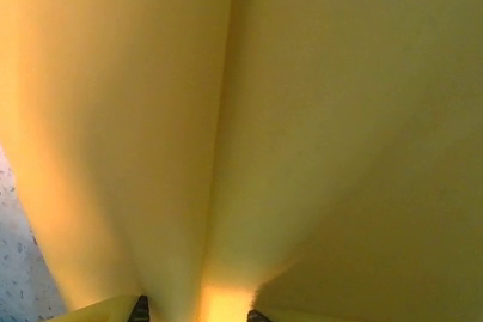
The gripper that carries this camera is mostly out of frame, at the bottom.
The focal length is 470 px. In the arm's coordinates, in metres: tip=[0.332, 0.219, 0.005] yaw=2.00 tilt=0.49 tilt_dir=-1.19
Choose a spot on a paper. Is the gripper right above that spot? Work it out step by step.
Paper: pixel (321, 68)
Where the gripper would land: (212, 314)
Gap right in the image ≈ 0.017 m
Gap up in the image ≈ 0.053 m
Image right, in the arm's axes = (cos(yaw), sin(yaw)) = (cos(2.00), sin(2.00)) = (-0.416, 0.909)
Image up, in the arm's axes = (-sin(yaw), cos(yaw)) = (-0.909, -0.416)
Move = gap right × image right + gap up × image up = 0.017 × (-0.416, 0.909) + 0.053 × (-0.909, -0.416) = (-0.055, -0.007) m
New position = tip + move = (0.332, 0.219) + (-0.055, -0.007) = (0.277, 0.212) m
Distance to move = √((-0.055)² + (-0.007)²) = 0.055 m
Lined up (within 0.02 m)? 0.055 ≥ 0.02, so no
